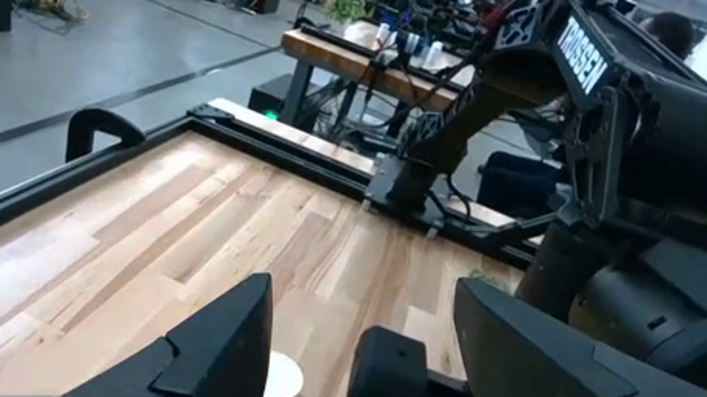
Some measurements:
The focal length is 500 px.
Q: is the white cap at pixel (285,379) more right than the gripper fingers
Return a boolean.
A: false
Q: What depth would a depth sensor at the camera report for the white cap at pixel (285,379), in inches? A rough figure will do. Answer in a sentence.
A: In this image, the depth of the white cap at pixel (285,379) is roughly 14 inches.
Q: In the eye-in-hand camera, how far vertically is the white cap at pixel (285,379) from the gripper's approach line, in inches? A rough figure will do. Answer in a sentence.
A: From the hand camera's perspective, the white cap at pixel (285,379) is offset from the gripper centerline by 7 inches down.
